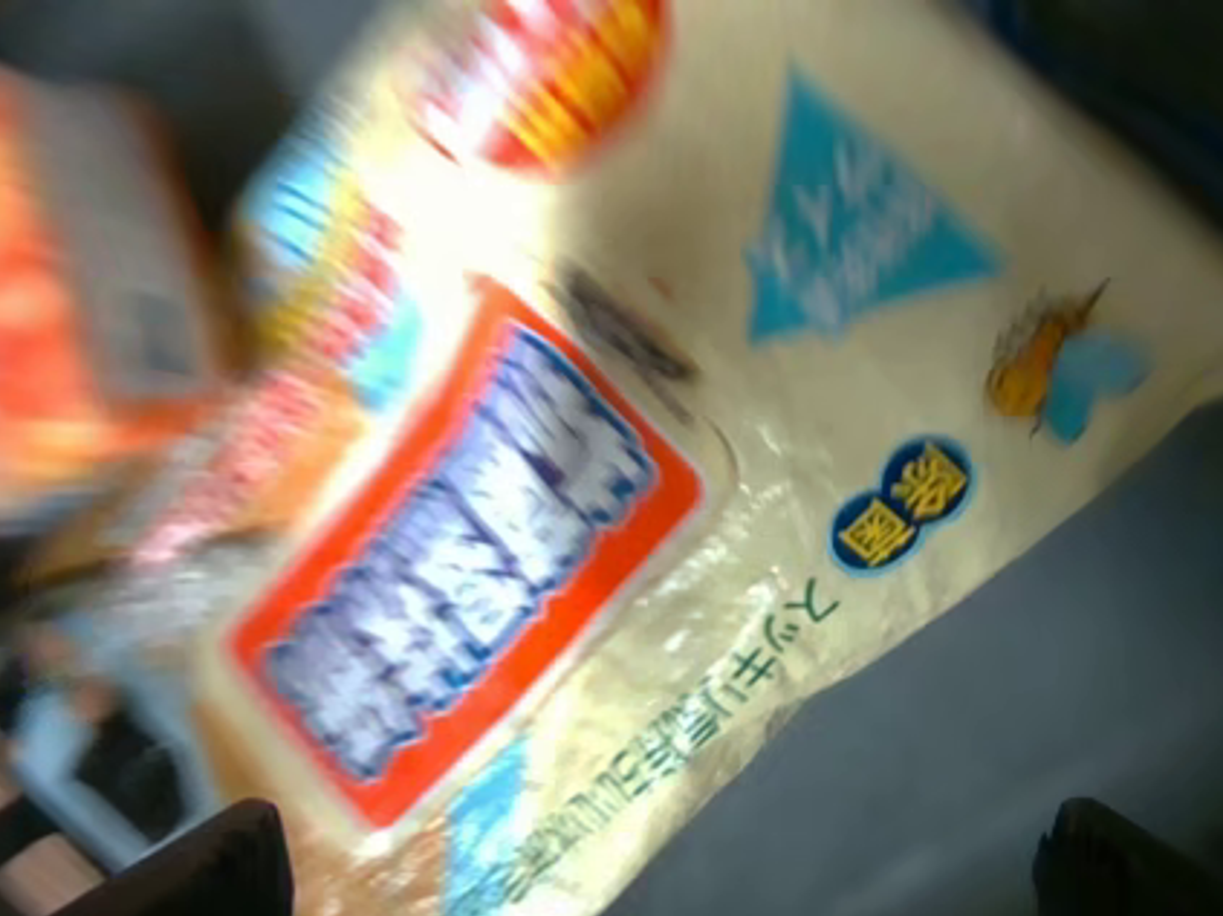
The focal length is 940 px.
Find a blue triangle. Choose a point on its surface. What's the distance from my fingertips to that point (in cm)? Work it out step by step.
Where the fingertips would meet: at (646, 854), depth ≈ 9.5 cm
Blue triangle: at (868, 244), depth ≈ 11.3 cm
Ahead = object depth - fingertip depth = 11.3 - 9.5 = 1.8 cm
Right of the fingertips ≈ 2.7 cm
Down from the fingertips ≈ -6.7 cm
Distance = sqrt(ahead^2 + right^2 + down^2) = sqrt(1.8^2 + 2.7^2 + (-6.7)^2) = 7.4 cm
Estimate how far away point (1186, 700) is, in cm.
15.6
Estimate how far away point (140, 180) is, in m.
0.136
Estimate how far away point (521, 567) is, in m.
0.136
